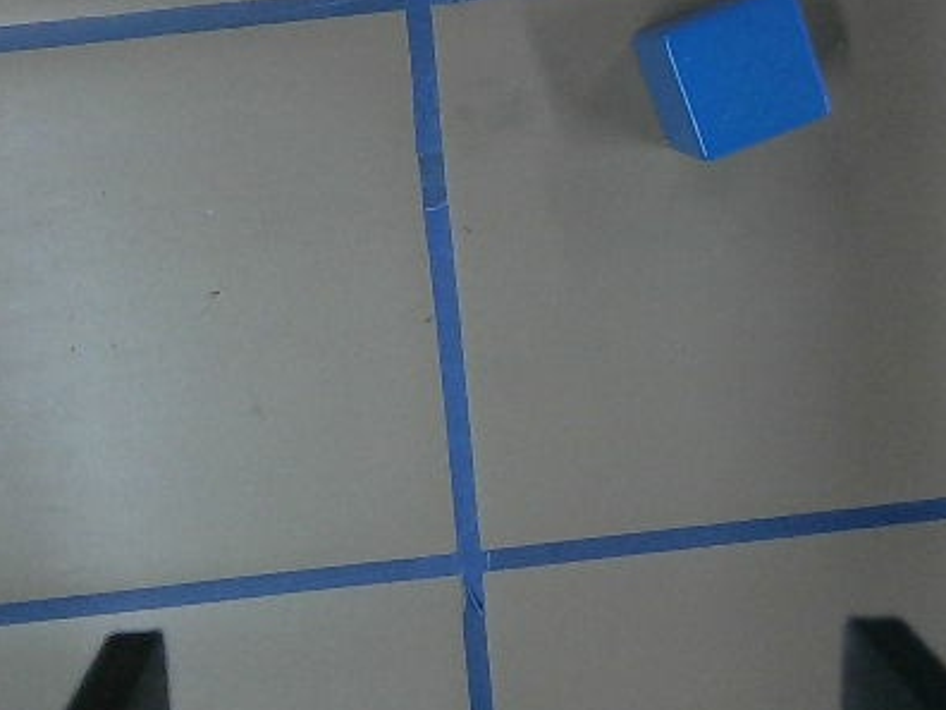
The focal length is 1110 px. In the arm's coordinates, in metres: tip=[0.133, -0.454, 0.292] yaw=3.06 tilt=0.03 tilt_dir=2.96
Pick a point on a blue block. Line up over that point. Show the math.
Blue block: at (732, 75)
Going straight down, the gripper lands at: (424, 306)
Offset right in the image ≈ 0.109 m
Offset up in the image ≈ 0.089 m
Image right, in the arm's axes = (cos(yaw), sin(yaw)) = (cos(3.06), sin(3.06)) = (-0.997, 0.082)
Image up, in the arm's axes = (-sin(yaw), cos(yaw)) = (-0.082, -0.997)
Move = offset right * image right + offset up * image up = 0.109 * (-0.997, 0.082) + 0.089 * (-0.082, -0.997) = (-0.116, -0.080) m
New position = tip + move = (0.133, -0.454) + (-0.116, -0.080) = (0.017, -0.534) m
Length of the move = sqrt((-0.116)^2 + (-0.080)^2) = 0.141 m
Lined up before moving (within 0.02 m)? 0.141 >= 0.02, so no
